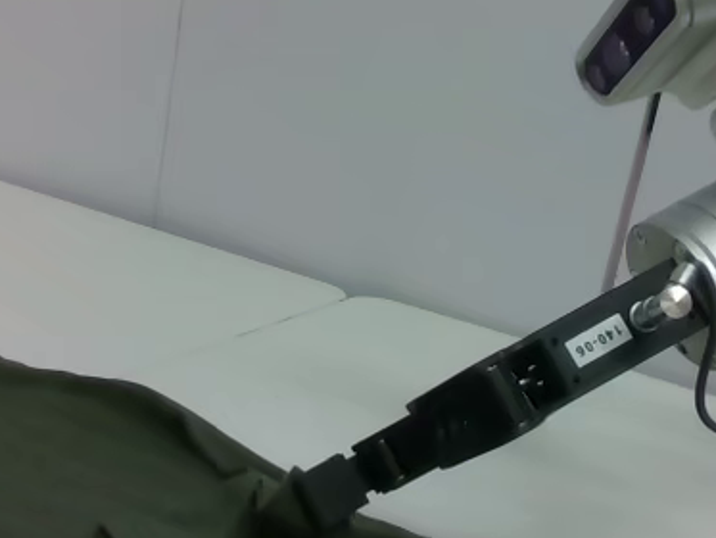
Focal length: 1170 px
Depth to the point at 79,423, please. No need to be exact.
550 millimetres.
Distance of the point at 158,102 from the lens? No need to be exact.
974 millimetres.
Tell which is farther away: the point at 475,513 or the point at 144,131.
The point at 144,131.
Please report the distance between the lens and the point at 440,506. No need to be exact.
546 millimetres.
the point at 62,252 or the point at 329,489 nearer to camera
The point at 329,489.
